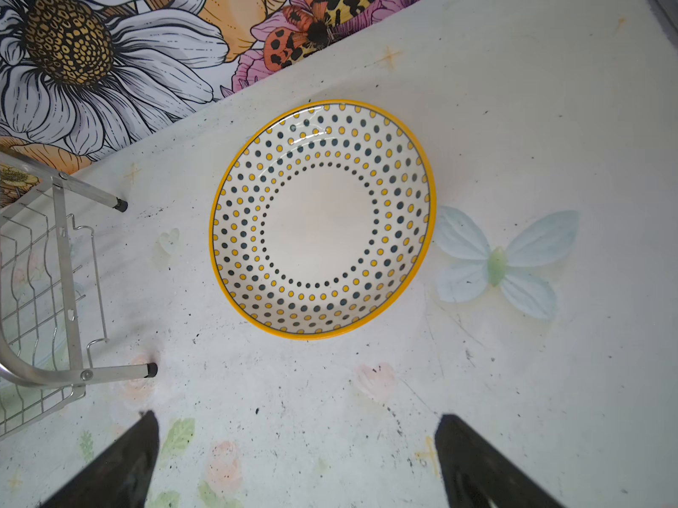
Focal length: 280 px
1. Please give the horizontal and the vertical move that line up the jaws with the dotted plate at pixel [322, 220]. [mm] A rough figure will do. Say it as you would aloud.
Right: twenty-six millimetres, up: three millimetres.
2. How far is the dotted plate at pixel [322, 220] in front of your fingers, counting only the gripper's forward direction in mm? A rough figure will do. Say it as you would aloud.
Two hundred two millimetres.
